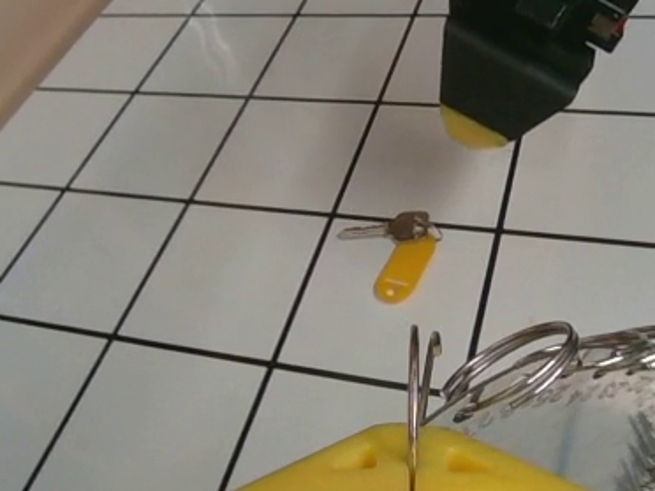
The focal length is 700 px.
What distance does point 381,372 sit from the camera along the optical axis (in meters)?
0.346

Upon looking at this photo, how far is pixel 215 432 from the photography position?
13.83 inches

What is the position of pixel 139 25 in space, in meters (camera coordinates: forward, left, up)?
(0.611, 0.161, 0.190)

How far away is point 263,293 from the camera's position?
397mm

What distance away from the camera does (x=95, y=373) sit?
39.3 cm

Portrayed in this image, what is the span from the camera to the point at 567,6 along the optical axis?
248mm

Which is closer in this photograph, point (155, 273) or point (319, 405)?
point (319, 405)

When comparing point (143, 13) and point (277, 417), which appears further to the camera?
point (143, 13)

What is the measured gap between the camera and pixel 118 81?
0.563 metres

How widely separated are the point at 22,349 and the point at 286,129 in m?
0.209

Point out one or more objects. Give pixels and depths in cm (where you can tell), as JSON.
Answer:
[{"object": "keyring", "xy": [425, 381]}, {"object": "white tile", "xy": [328, 294], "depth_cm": 38.4}]

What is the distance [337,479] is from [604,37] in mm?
231

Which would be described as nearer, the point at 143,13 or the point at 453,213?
the point at 453,213

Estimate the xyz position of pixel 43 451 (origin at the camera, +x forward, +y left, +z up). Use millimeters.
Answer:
(371, 142, -103)

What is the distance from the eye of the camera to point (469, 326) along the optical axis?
0.348 metres

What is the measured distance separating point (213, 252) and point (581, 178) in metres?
0.220

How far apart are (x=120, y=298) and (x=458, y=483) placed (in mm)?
372

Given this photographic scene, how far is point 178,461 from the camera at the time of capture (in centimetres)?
34.7
